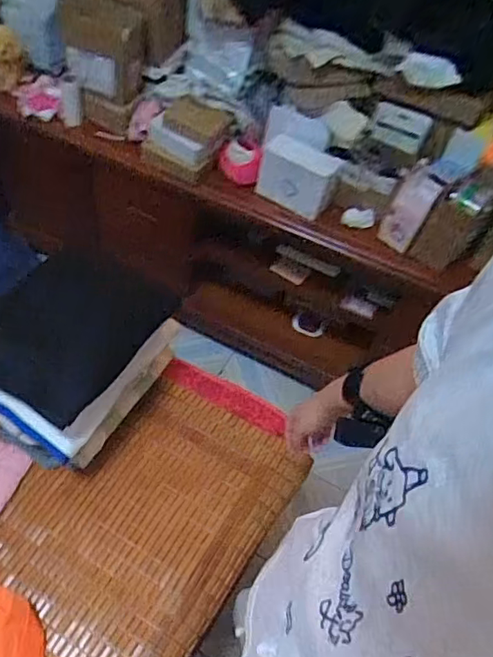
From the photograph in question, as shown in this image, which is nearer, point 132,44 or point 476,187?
point 476,187

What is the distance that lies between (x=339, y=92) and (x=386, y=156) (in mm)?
161

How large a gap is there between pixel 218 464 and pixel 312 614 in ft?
2.049

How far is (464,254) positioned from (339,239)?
0.818 ft

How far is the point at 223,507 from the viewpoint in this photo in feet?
2.957

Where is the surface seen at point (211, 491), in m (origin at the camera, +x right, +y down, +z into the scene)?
(-0.062, 0.306, 0.916)

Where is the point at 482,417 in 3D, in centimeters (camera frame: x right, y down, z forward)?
(10.5, 4.7, 26.3)

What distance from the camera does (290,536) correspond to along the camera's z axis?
1.959 feet

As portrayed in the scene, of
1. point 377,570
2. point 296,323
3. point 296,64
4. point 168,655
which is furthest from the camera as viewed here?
point 296,323

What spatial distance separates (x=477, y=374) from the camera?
0.907 feet

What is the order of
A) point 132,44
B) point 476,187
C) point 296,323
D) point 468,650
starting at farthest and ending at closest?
point 296,323
point 132,44
point 476,187
point 468,650

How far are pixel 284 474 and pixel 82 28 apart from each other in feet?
3.994

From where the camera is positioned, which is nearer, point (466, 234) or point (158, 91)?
point (466, 234)

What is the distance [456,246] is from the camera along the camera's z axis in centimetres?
123.3

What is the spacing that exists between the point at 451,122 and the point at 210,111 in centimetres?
50.2

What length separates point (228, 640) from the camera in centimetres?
115.5

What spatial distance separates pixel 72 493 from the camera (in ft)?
2.848

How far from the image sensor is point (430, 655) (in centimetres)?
23.8

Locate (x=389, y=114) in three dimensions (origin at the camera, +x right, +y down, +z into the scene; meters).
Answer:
(0.261, -0.392, 1.279)

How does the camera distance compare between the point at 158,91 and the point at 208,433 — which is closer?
the point at 208,433

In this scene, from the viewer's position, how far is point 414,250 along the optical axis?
124.9 cm

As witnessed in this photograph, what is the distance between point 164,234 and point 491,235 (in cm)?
79.1

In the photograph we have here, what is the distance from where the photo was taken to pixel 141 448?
94.6 centimetres
